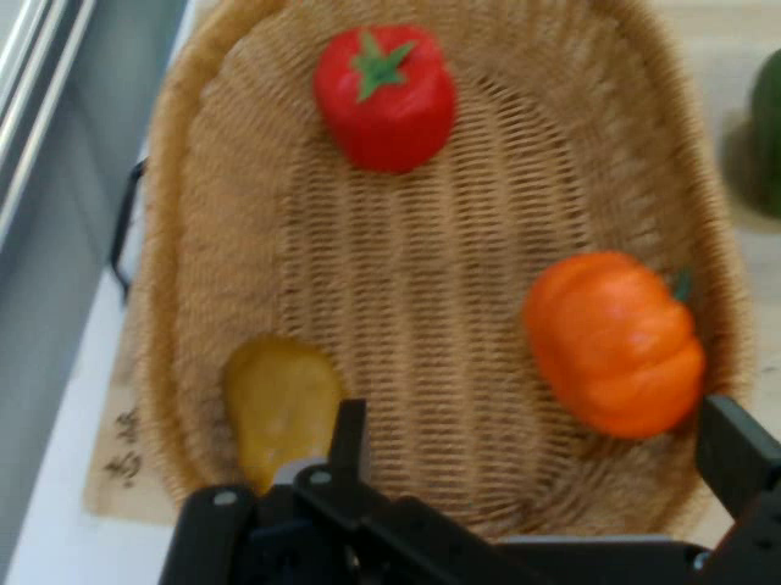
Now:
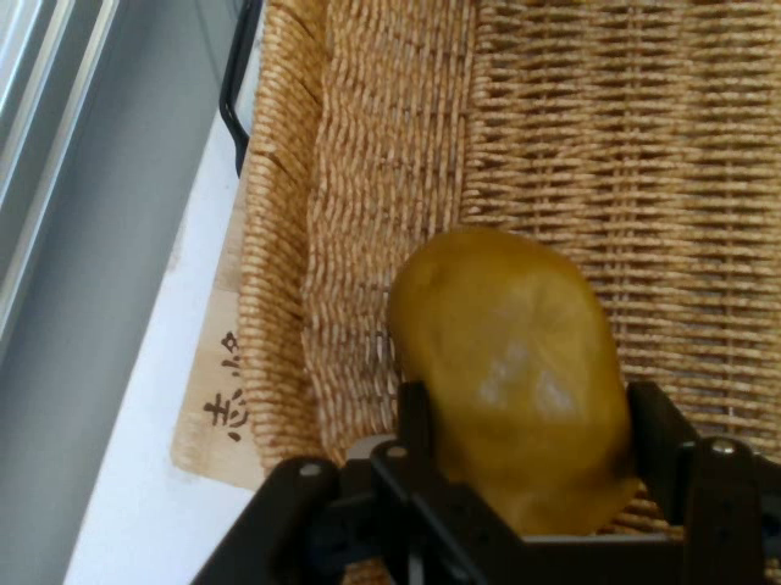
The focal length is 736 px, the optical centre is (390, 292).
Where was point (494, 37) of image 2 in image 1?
[288, 217]
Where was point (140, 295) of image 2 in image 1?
[27, 425]
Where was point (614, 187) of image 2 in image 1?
[363, 299]
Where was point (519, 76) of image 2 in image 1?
[305, 239]
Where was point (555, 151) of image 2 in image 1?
[329, 281]
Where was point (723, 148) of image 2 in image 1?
[419, 274]
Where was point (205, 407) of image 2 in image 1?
[106, 467]
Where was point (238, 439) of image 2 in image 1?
[131, 486]
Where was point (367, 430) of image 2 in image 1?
[220, 452]
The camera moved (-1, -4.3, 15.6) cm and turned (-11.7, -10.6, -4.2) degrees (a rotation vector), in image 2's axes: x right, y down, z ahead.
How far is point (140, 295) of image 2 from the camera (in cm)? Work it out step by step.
Same point in image 1: (27, 425)
Lens distortion: small
With the camera's turn undone = (27, 425) rotated by (11.7, 10.6, 4.2) degrees = (185, 249)
Shift in y = 249 - 295 = -46 px
Pixels from centre = 249 - 292 = -43 px
Depth = (focal length × move down - pixels from centre × move ahead) / shift = (736 × (-4.3) - (-43) × 15.6) / (-46) = (-3164.8 - (-670.8)) / (-46) = -2494 / (-46) = 54.2 cm
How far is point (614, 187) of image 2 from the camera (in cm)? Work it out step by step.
Same point in image 1: (363, 299)
Lens distortion: small
With the camera's turn undone = (363, 299) rotated by (11.7, 10.6, 4.2) degrees = (506, 149)
Shift in x = 506 - 614 = -108 px
Pixels from centre = 506 - 390 = 116 px
Depth = (focal length × move right - pixels from centre × move ahead) / shift = (736 × (-1) - 116 × 15.6) / (-108) = (-736 - 1809.6) / (-108) = -2545.6 / (-108) = 23.6 cm
